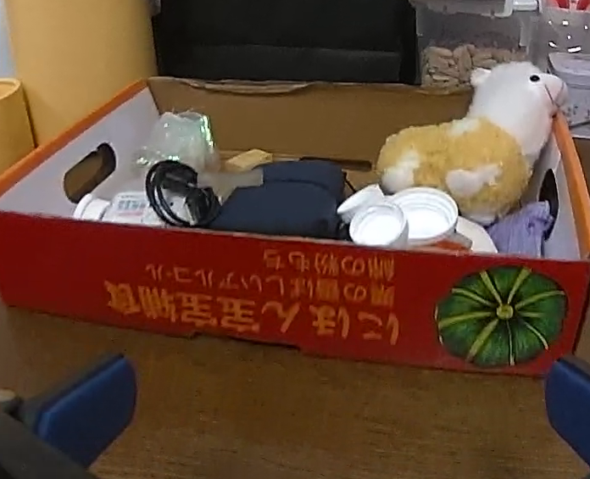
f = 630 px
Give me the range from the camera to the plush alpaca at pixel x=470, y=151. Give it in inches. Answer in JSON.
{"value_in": 14.1}
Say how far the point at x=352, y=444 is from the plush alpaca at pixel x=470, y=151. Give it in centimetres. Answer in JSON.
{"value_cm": 18.7}
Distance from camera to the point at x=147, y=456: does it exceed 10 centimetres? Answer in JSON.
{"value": true}
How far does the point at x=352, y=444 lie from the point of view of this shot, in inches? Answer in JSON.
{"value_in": 10.3}
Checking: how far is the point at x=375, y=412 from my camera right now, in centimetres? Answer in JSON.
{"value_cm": 27.5}
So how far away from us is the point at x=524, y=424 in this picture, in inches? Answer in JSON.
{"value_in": 10.2}
